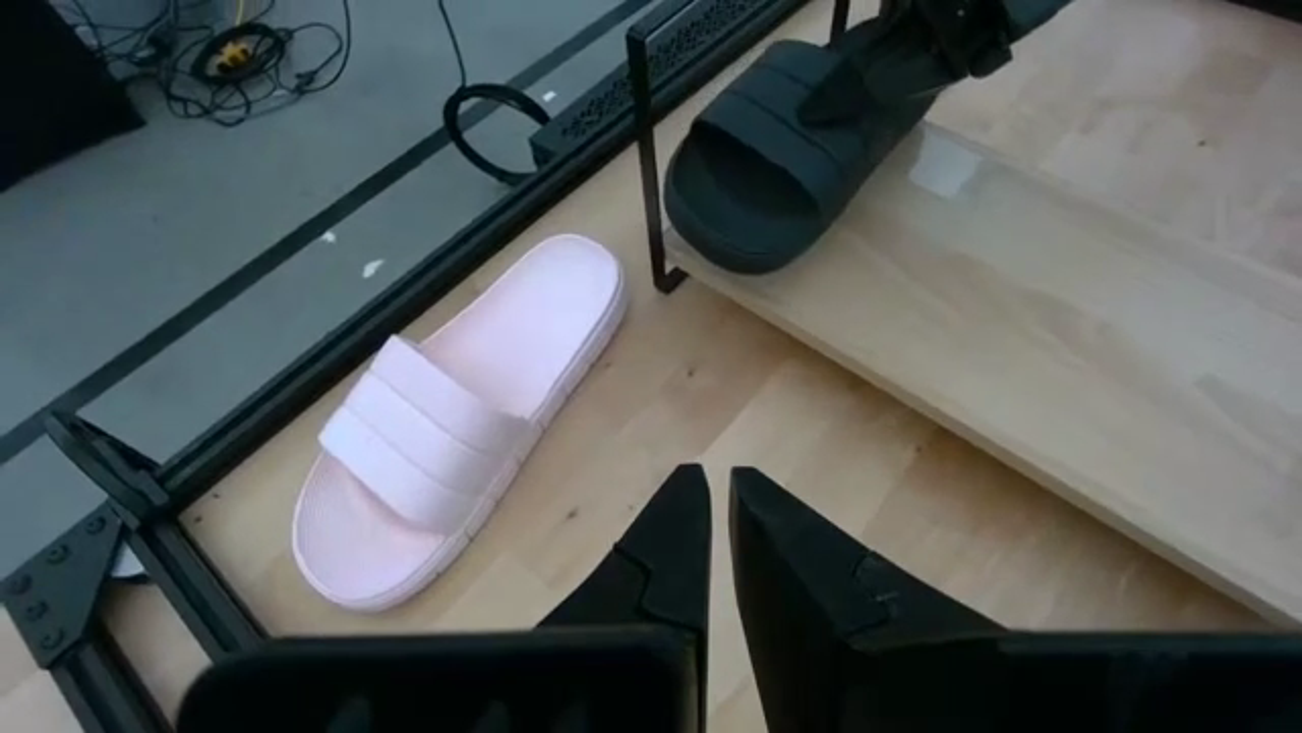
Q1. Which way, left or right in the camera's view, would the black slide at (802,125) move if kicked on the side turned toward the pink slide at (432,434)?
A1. right

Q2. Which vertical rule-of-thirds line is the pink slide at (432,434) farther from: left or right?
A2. right

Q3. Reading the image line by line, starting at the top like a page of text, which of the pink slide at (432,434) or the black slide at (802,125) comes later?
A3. the pink slide

